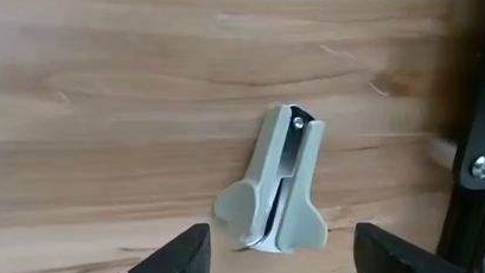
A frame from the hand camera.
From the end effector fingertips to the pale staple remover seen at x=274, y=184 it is five centimetres.
